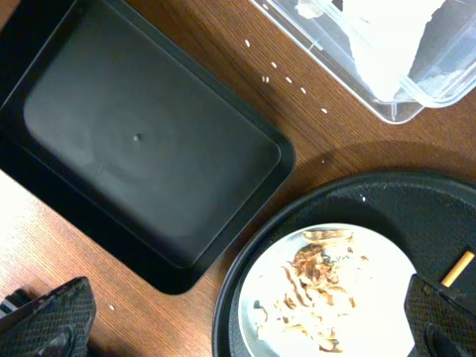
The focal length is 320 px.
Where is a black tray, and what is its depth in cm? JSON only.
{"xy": [89, 108], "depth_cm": 32.1}
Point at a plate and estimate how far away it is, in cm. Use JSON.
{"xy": [378, 320], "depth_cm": 34.0}
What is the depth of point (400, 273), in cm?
32.8
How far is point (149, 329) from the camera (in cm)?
35.4
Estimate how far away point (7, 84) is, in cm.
31.2
